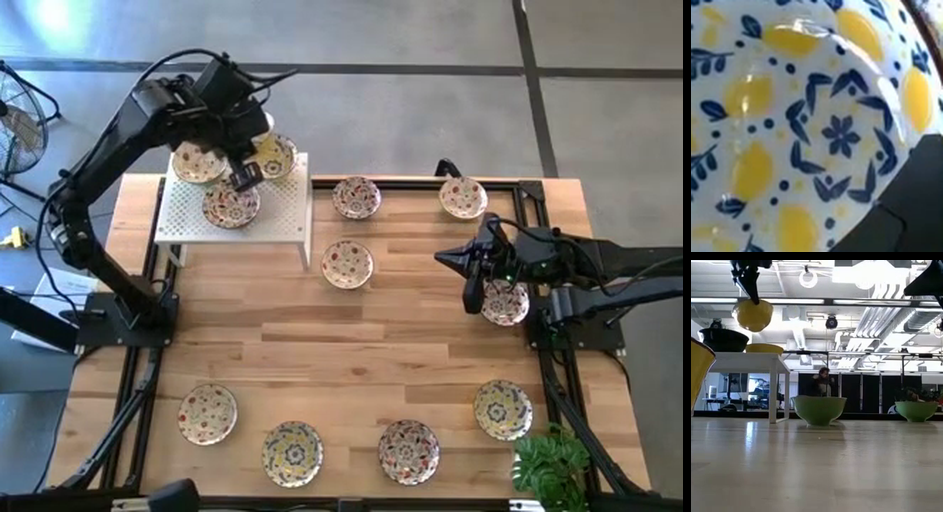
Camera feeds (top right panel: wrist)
<question>Which is closer to where the photo was taken from, the spot at pixel <923, 169> or the spot at pixel <850, 67>? Format: JSON</question>
<answer>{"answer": "spot at pixel <923, 169>"}</answer>
<question>Which is closer to where the photo was taken from, the spot at pixel <929, 117> or the spot at pixel <880, 141>? Format: JSON</question>
<answer>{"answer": "spot at pixel <929, 117>"}</answer>
<question>At what distance from the camera does the yellow bowl at pixel <766, 93> appear? Answer in centimeters. Format: JSON</question>
<answer>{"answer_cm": 16.3}</answer>
<question>Work out how far the spot at pixel <839, 86> is from the camera's viewpoint. Answer in centimeters. Format: JSON</question>
<answer>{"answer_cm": 15.1}</answer>
<question>Estimate the distance between the camera and the spot at pixel <696, 100>. Answer in centimeters. Format: JSON</question>
<answer>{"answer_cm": 16.8}</answer>
<question>How long would a straight line from the yellow bowl at pixel <766, 93> to the spot at pixel <850, 67> be? Answer in centimeters. Format: JSON</question>
<answer>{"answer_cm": 2.9}</answer>
<question>Tell me how far into the scene the spot at pixel <814, 209> sits, measured from the camera. Answer in centimeters. Format: JSON</question>
<answer>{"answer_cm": 15.7}</answer>
<question>Estimate the true distance between the spot at pixel <880, 141> and the spot at pixel <923, 169>. Answer in centimeters. Format: JSON</question>
<answer>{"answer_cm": 5.7}</answer>
